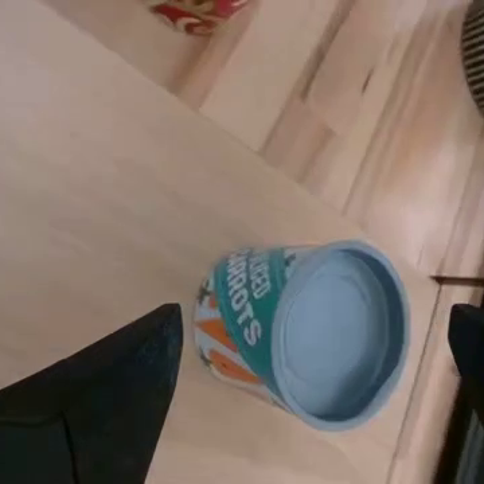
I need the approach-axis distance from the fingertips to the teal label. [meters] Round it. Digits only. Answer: 0.03
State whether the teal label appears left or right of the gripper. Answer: left
